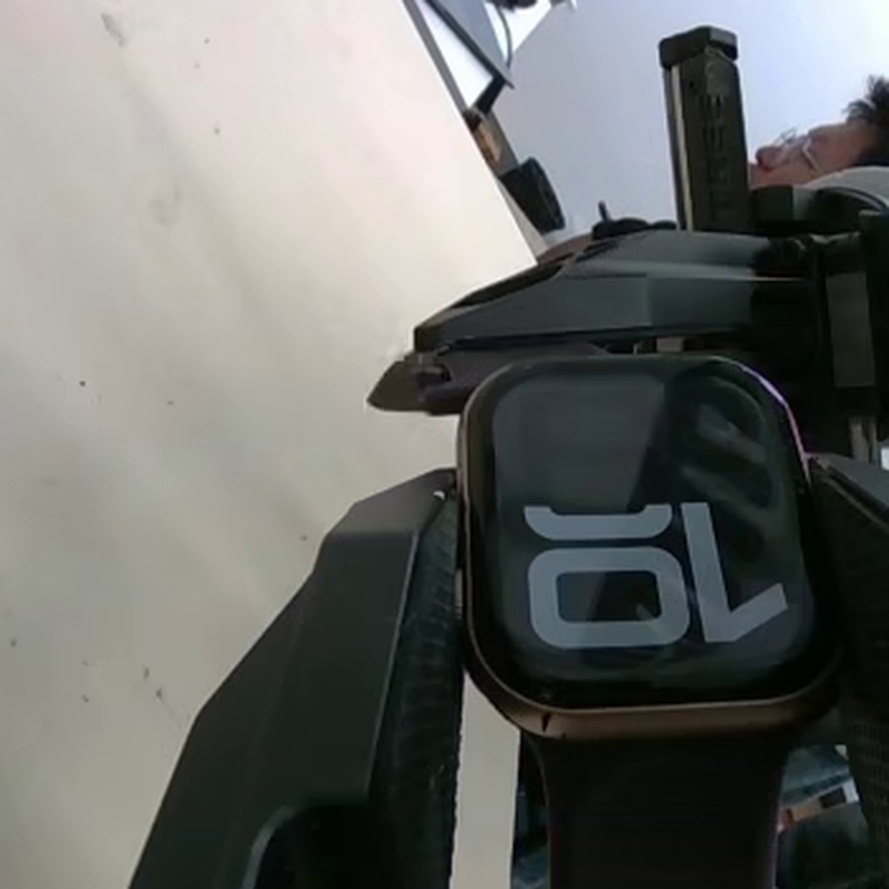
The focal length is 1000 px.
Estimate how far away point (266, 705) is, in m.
0.064
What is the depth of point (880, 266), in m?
0.165
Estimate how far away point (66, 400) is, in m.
0.208
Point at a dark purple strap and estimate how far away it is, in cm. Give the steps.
Position in the image: (662, 824)
Edge pixels: (549, 876), (771, 871)
Span in pixels = √((771 − 549)² + (876 − 871)²) = 222 px
True span ≈ 2.0 cm
Distance from the camera = focal length × true span / span in pixels = 1000 × 2.0 / 222 = 9.0 cm
